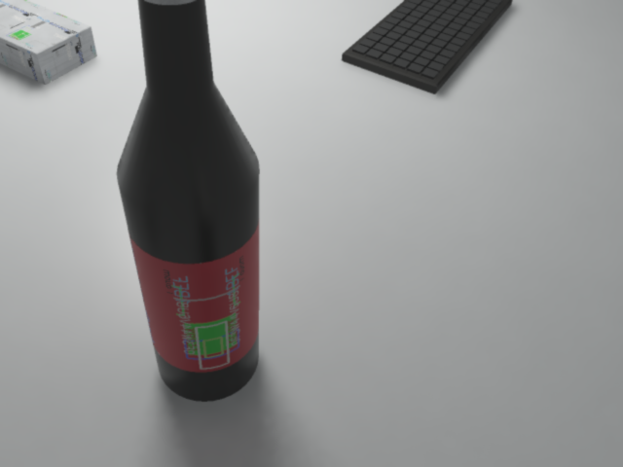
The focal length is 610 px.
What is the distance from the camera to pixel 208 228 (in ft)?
1.018

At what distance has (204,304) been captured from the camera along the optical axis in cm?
35.3

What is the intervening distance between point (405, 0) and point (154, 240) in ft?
2.269

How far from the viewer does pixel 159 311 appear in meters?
0.367

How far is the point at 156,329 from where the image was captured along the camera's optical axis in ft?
1.271

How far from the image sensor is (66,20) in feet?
2.368

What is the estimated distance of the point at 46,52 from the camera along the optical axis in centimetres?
67.7

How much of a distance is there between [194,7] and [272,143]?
0.394 metres

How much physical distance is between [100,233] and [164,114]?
0.291 metres

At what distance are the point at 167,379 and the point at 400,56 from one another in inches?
20.05

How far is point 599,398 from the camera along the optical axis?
45.7 centimetres

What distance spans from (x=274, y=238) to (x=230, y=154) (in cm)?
25.2

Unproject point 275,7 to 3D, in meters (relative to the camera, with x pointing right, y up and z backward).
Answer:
(-0.051, 0.324, -0.868)

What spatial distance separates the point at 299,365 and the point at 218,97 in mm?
238

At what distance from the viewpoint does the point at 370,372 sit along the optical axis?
46.0cm

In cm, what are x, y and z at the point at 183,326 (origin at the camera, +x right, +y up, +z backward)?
(-7.8, -5.7, -36.8)

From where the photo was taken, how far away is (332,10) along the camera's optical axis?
2.863 ft

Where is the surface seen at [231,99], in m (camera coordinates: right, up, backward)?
(-0.093, 0.155, -0.699)
